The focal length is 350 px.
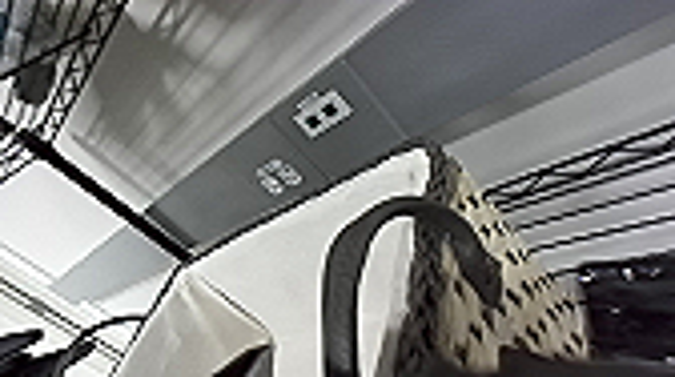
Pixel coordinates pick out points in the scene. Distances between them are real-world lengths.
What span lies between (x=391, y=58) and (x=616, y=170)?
0.300m

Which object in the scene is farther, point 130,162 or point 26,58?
point 130,162

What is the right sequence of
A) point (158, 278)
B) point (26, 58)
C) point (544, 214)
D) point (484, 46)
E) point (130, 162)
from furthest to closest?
point (158, 278)
point (130, 162)
point (544, 214)
point (26, 58)
point (484, 46)

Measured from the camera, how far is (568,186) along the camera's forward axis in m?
0.430

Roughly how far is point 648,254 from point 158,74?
0.703 meters

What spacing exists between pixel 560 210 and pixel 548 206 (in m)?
0.017

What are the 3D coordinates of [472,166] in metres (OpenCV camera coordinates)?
(0.183, -0.032, 0.444)

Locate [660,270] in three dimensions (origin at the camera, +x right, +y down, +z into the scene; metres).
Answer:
(0.419, 0.099, 0.437)

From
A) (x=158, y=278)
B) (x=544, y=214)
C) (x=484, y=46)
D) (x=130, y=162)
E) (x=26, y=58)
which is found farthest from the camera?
(x=158, y=278)

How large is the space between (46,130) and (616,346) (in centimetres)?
93.8

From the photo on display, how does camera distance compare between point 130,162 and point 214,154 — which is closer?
point 214,154

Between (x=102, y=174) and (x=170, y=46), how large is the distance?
0.398m

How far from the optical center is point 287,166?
47.3 cm

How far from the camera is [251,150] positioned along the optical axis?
47.9 cm

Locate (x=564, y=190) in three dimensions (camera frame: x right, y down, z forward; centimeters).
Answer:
(29.6, -0.2, 43.6)

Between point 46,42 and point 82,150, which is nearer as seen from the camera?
point 46,42

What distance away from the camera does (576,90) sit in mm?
349

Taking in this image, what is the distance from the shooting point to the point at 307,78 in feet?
1.392

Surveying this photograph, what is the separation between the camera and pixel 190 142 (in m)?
0.572

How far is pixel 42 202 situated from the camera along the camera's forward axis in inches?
34.04

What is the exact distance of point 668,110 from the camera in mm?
339

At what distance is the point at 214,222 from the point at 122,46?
0.313m

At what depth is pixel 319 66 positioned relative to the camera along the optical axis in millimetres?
408
